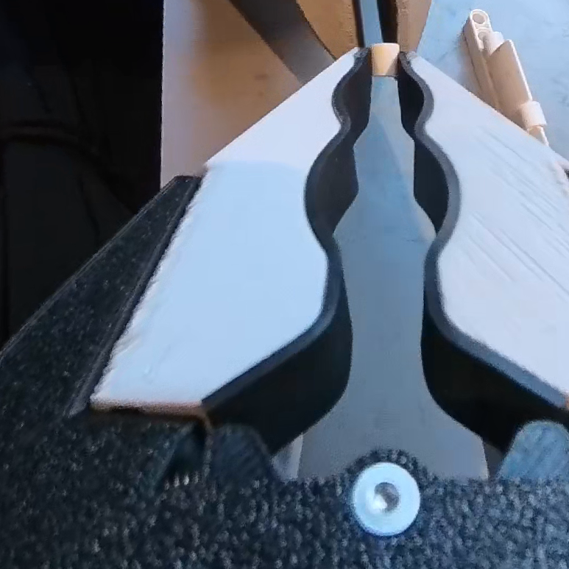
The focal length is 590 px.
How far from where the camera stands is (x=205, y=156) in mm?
183

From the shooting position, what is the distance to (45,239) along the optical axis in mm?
267

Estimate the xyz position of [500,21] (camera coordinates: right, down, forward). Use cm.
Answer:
(8.1, -9.7, 19.7)

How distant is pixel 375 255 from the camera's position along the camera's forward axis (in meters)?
0.18

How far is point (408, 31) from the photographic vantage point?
0.14m

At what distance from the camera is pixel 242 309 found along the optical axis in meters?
0.08

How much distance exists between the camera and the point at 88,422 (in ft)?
0.24

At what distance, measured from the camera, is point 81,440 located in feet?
0.23

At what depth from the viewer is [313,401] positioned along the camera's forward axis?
0.08 meters

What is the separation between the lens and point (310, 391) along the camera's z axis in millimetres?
77
